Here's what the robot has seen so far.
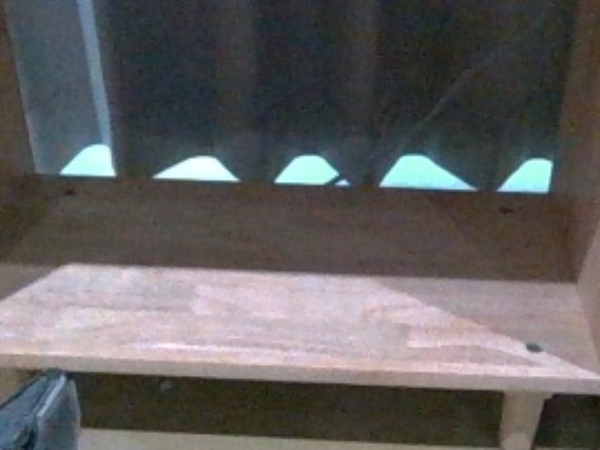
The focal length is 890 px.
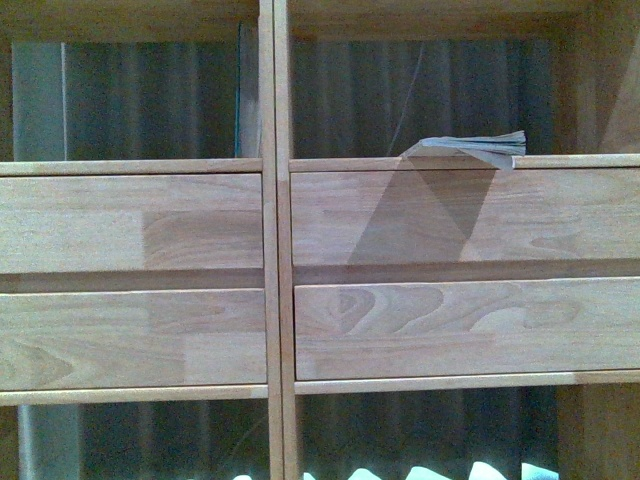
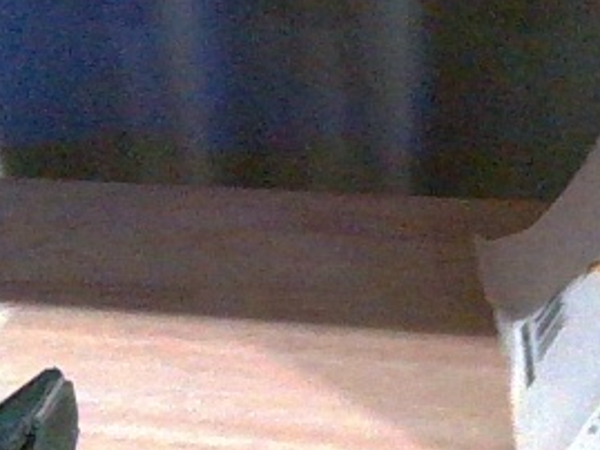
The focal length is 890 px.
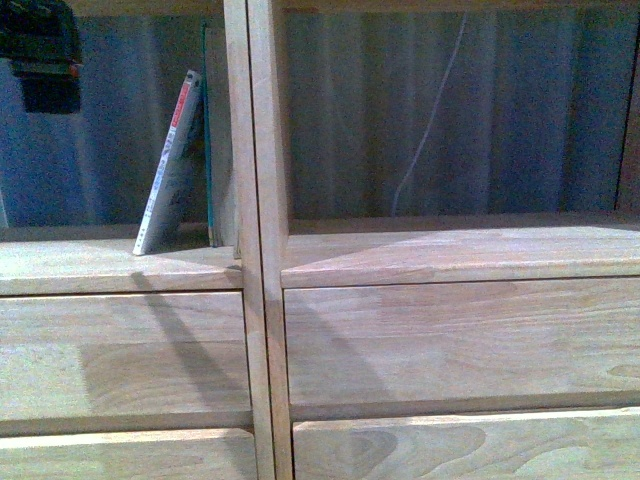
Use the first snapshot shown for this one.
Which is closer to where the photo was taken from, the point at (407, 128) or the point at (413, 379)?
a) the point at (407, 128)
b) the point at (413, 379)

b

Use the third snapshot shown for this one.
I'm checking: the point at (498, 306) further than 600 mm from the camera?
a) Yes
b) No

b

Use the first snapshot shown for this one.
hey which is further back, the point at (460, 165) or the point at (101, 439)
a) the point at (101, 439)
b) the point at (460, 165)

b

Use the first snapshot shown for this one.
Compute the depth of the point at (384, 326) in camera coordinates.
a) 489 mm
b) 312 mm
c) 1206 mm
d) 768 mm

d

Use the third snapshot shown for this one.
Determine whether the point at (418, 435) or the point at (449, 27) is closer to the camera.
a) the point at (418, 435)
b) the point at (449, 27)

a

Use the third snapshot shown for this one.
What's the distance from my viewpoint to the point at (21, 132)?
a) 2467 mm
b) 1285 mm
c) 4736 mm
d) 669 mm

d

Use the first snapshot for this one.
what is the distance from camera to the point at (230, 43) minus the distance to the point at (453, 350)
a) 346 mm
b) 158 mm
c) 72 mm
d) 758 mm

b

